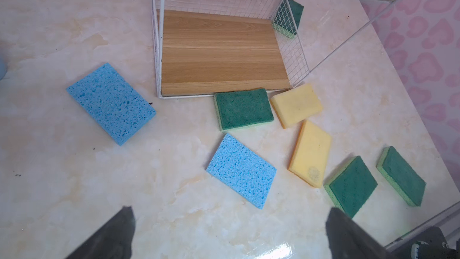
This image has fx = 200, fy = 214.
Need depth of the yellow sponge @ (308, 162) from the camera. (Unit: centimetres) No need to be exact. 40 cm
Can you tell me which is farther away, the blue sponge @ (104, 94) or the green sponge @ (394, 167)? The green sponge
Please, the length of the yellow sponge @ (308, 162) (centimetres)? No need to be exact. 12 cm
